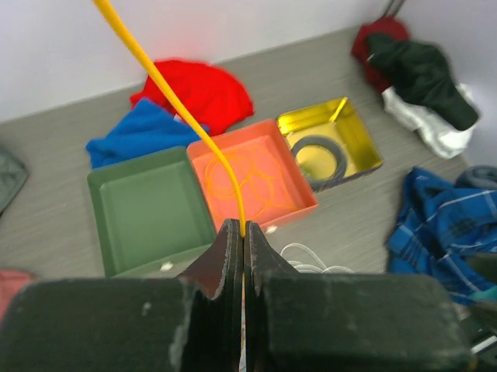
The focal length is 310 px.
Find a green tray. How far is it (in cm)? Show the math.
Pixel: (154, 222)
Edges: (97, 228), (203, 199)
Size in pixels = √((203 - 97)² + (228 - 199)²) = 110 px
True size ≈ 19.2 cm
Distance = focal length · true size / size in pixels = 310 · 19.2 / 110 = 54.1 cm
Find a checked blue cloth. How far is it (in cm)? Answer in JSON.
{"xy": [446, 222], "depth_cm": 52.3}
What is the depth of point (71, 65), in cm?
57.2
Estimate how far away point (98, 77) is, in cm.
62.1
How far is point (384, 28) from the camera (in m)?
0.724
